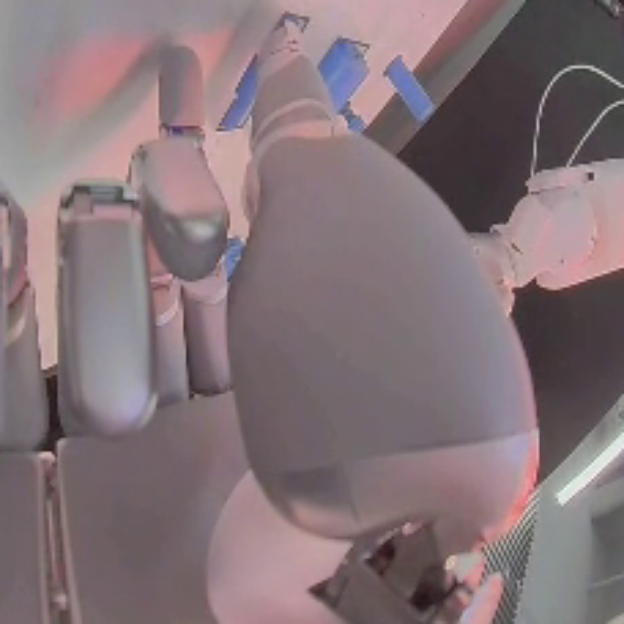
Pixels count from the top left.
Prompt: Estimate how far the point at column 491, row 206 lies from the point at column 455, row 102 in the physical scene.
Response: 0.176 m

Prompt: Work out how far the point at column 75, row 127 is from the camera's viewpoint.
Response: 0.098 m

Prompt: Find the depth of the point at column 455, row 102.
Response: 0.645 m

